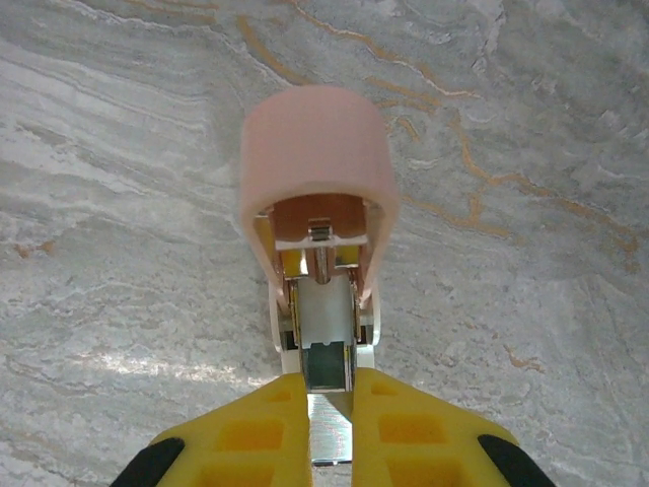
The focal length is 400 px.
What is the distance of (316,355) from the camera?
0.327ft

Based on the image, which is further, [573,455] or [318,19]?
[573,455]

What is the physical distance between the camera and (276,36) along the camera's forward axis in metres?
0.111

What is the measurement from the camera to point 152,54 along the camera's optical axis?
0.111 m

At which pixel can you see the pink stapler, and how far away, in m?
(316, 151), 0.056 m

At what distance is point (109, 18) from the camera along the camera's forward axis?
10.9cm

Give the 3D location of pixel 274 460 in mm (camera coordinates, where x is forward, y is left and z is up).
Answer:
(58, 8, -32)

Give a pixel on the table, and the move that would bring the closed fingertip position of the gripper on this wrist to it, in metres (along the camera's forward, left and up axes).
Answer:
(527, 122), offset (0.023, -0.059, 0.072)

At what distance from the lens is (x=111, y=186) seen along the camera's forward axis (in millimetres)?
115

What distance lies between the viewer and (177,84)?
0.112m

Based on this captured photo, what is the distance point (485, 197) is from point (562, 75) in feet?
0.136

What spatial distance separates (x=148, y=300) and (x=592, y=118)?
0.144 m

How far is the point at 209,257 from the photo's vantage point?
0.119m

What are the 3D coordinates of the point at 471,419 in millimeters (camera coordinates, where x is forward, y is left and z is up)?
(68, -25, -30)

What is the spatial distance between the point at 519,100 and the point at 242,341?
11.0cm

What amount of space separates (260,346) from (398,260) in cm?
5.0

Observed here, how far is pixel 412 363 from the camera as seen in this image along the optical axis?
125 mm
